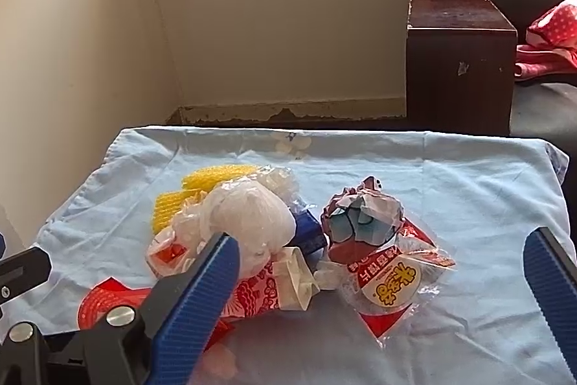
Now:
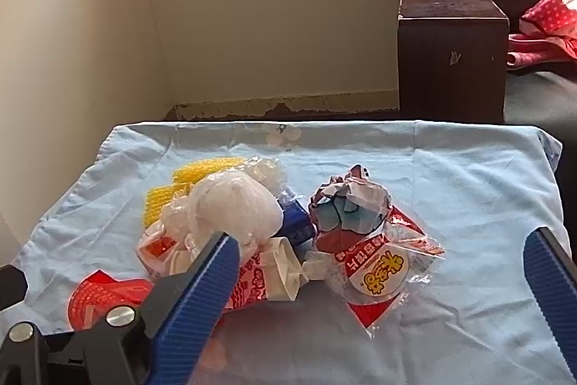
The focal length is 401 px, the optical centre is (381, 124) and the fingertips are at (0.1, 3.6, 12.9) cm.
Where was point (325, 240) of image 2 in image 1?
[338, 251]
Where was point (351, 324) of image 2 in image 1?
[362, 334]
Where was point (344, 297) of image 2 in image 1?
[356, 307]
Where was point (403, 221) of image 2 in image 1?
[415, 232]
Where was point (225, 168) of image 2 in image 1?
[237, 177]
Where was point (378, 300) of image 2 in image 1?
[389, 310]
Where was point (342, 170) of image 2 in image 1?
[352, 180]
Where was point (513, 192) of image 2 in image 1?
[522, 204]
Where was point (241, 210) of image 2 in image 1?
[256, 220]
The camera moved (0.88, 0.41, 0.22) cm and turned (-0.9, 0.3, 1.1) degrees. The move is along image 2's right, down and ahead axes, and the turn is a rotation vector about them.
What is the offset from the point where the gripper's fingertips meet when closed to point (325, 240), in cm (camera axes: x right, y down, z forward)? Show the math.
Match in image 1: (338, 251)
Lens distortion: too large to triangulate
Depth by eye ≈ 25.1 cm
Right of the camera ≈ -3.6 cm
Down from the camera ≈ 7.6 cm
From the fingertips = (right, down, depth) - fingertips = (-3.6, 7.6, 25.1) - (0.1, 3.6, 12.9) = (-3.7, 4.0, 12.2) cm
Would closing now pinch that exact spot? no
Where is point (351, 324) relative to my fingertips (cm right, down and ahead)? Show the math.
Match in image 1: (362, 334)
Lens distortion: too large to triangulate
Depth by eye ≈ 24.0 cm
Right of the camera ≈ -2.0 cm
Down from the camera ≈ 13.2 cm
From the fingertips = (right, down, depth) - fingertips = (-2.0, 13.2, 24.0) - (0.1, 3.6, 12.9) = (-2.1, 9.6, 11.1) cm
Would closing now pinch that exact spot? no
